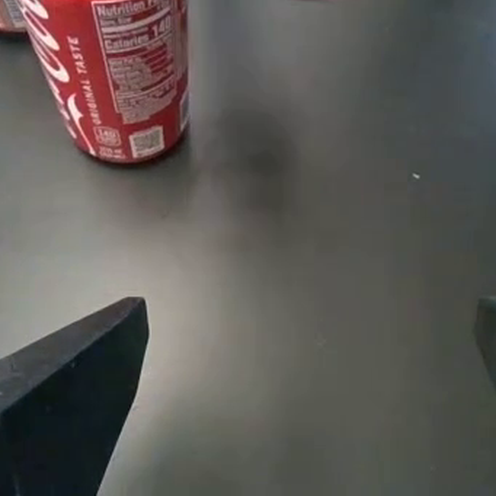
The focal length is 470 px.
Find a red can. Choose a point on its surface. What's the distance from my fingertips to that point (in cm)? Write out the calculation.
Where the fingertips would meet: at (315, 321), depth ≈ 11.0 cm
Red can: at (104, 16), depth ≈ 16.2 cm
Ahead = object depth - fingertip depth = 16.2 - 11.0 = 5.2 cm
Right of the fingertips ≈ -6.8 cm
Down from the fingertips ≈ -9.6 cm
Total distance = sqrt(ahead^2 + right^2 + down^2) = sqrt(5.2^2 + (-6.8)^2 + (-9.6)^2) = 12.9 cm
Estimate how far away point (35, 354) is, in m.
0.08
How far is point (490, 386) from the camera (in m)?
0.23
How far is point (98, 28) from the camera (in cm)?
16.5
